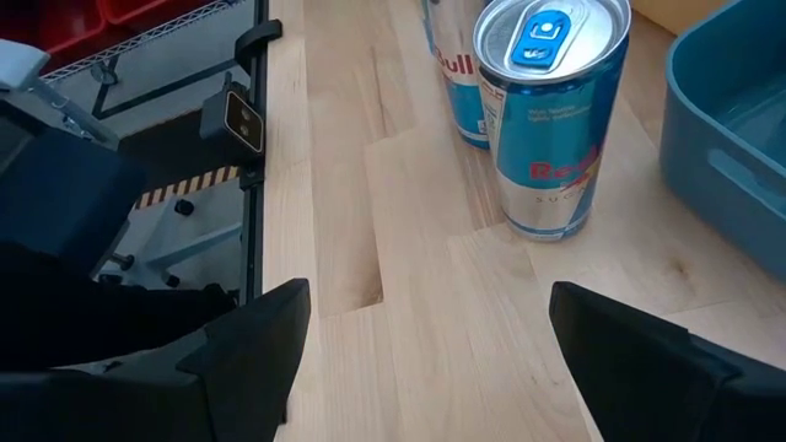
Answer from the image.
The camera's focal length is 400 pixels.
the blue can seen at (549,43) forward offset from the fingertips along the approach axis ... 5.5 centimetres.
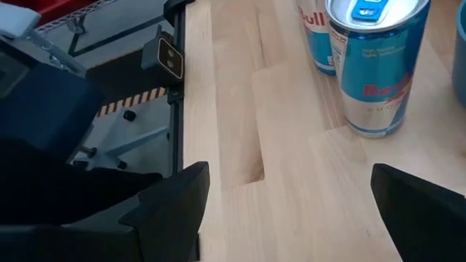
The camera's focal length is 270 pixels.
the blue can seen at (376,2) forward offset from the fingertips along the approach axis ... 5.6 centimetres.
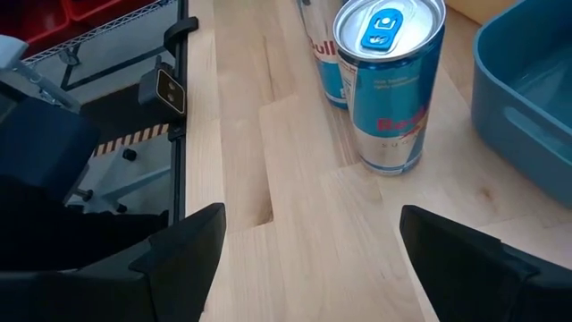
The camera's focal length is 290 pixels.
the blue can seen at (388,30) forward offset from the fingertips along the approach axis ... 5.7 centimetres.
